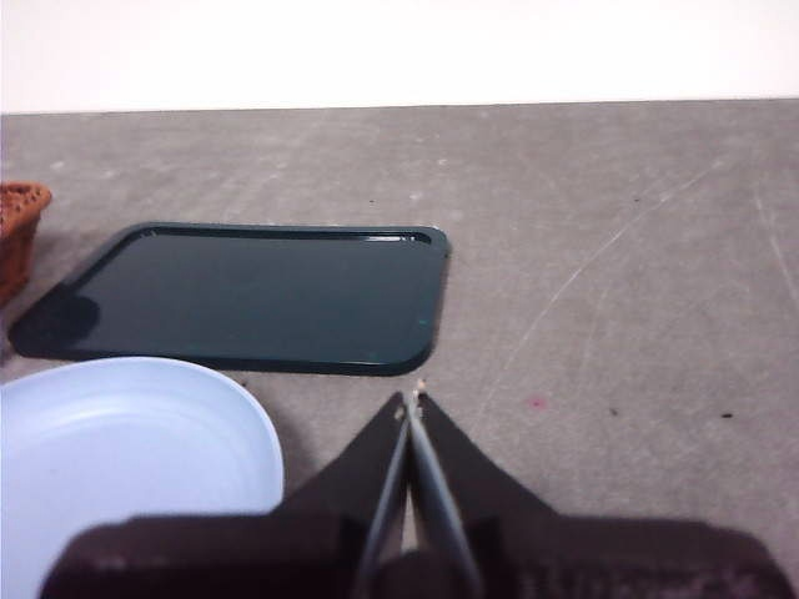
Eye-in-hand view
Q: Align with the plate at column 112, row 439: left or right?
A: left
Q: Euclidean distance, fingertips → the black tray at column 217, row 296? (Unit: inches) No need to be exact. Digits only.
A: 11
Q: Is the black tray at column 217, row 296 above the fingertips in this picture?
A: yes
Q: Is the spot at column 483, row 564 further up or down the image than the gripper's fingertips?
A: down
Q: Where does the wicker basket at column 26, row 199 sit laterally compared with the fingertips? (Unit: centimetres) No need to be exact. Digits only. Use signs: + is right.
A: -26
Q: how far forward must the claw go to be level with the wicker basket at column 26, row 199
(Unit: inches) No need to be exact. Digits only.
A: 11
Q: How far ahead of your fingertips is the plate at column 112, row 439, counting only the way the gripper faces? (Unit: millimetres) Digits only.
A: 139
